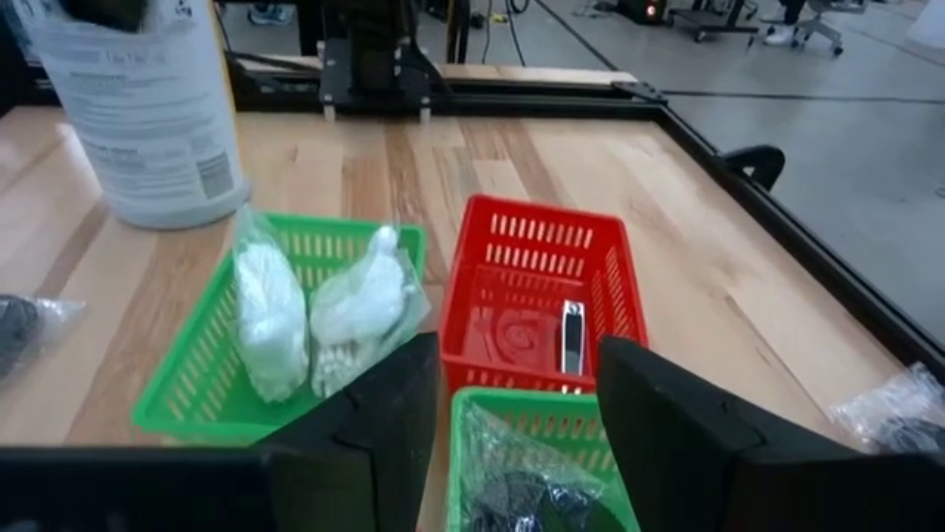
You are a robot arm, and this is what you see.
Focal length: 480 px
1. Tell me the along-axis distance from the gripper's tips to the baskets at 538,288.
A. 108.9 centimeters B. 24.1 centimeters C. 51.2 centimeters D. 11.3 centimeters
B
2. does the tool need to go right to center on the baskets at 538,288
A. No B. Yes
B
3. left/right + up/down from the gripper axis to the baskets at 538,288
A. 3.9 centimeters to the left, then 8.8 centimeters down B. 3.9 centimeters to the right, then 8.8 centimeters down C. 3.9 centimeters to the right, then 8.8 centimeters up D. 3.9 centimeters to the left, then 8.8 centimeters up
B
